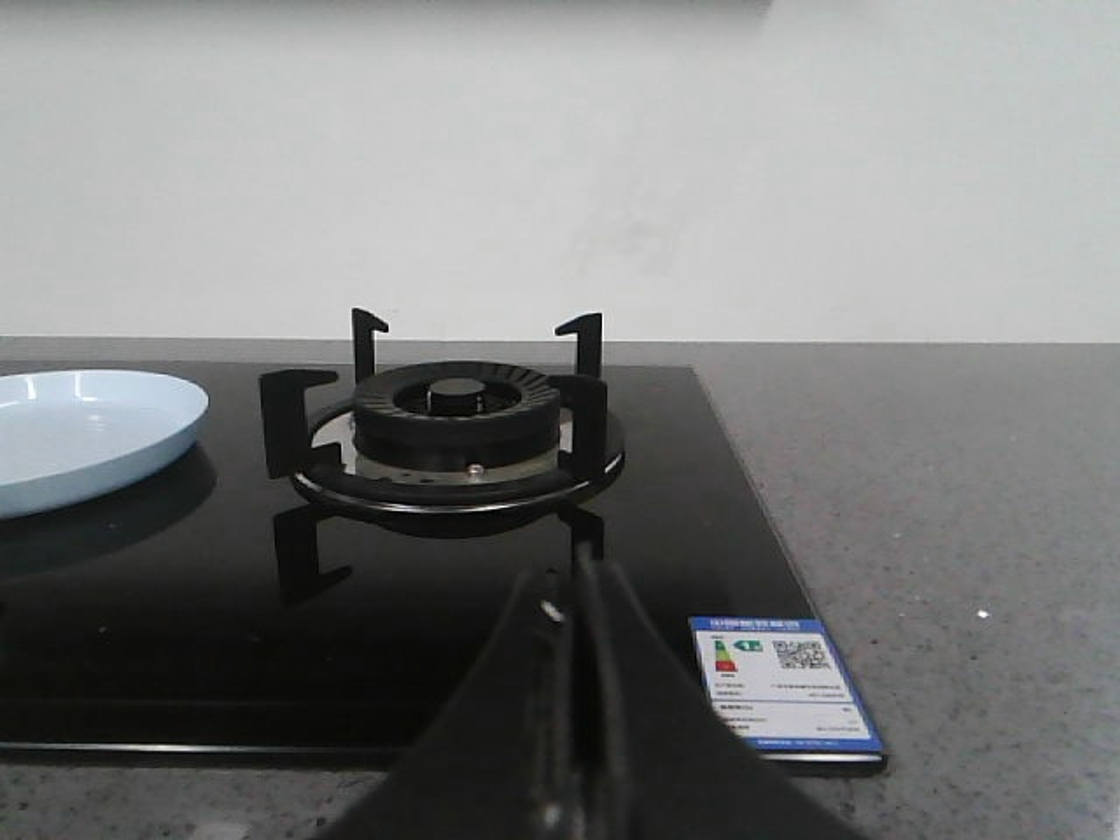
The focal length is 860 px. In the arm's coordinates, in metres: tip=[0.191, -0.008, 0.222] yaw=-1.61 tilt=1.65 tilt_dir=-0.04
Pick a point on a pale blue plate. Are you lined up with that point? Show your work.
Pale blue plate: at (79, 436)
Going straight down, the gripper lands: below the image
Gap right in the image ≈ -0.266 m
Gap up in the image ≈ 0.338 m
Image right, in the arm's axes = (cos(yaw), sin(yaw)) = (cos(-1.61), sin(-1.61)) = (-0.039, -0.999)
Image up, in the arm's axes = (-sin(yaw), cos(yaw)) = (0.999, -0.039)
Move = gap right × image right + gap up × image up = -0.266 × (-0.039, -0.999) + 0.338 × (0.999, -0.039) = (0.348, 0.253) m
Goal = tip + move = (0.191, -0.008) + (0.348, 0.253) = (0.539, 0.245) m
Length of the move = √(0.348² + 0.253²) = 0.430 m
Lined up (within 0.02 m)? 0.430 ≥ 0.02, so no
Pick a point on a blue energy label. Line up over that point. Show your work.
Blue energy label: at (779, 672)
Going straight down, the gripper lands: below the image
Gap right in the image ≈ 0.063 m
Gap up in the image ≈ 0.135 m
Image right, in the arm's axes = (cos(yaw), sin(yaw)) = (cos(-1.61), sin(-1.61)) = (-0.039, -0.999)
Image up, in the arm's axes = (-sin(yaw), cos(yaw)) = (0.999, -0.039)
Move = gap right × image right + gap up × image up = 0.063 × (-0.039, -0.999) + 0.135 × (0.999, -0.039) = (0.132, -0.068) m
Goal = tip + move = (0.191, -0.008) + (0.132, -0.068) = (0.323, -0.076) m
Length of the move = √(0.132² + (-0.068)²) = 0.148 m
Already lined up (within 0.02 m)? 0.148 ≥ 0.02, so no
